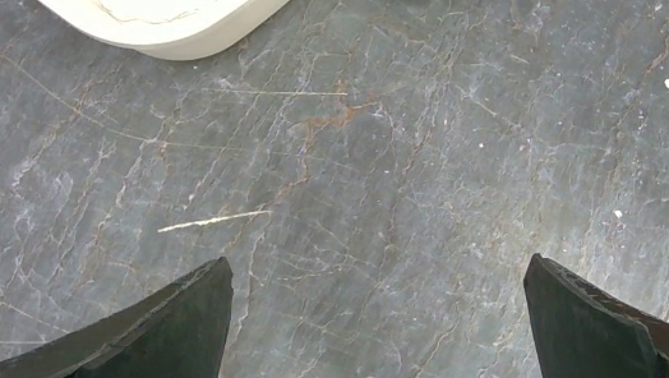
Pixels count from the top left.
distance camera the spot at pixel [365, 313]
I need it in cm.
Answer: Close to 33.1 centimeters.
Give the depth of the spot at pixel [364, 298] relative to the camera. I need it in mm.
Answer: I'd estimate 333 millimeters.
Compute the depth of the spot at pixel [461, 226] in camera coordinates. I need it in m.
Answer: It's 0.338 meters away.
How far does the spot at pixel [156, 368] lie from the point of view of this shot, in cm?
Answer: Maybe 10.0 centimeters.
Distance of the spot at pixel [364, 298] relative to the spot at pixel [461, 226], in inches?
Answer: Around 2.9 inches.
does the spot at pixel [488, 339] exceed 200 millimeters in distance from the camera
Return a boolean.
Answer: True
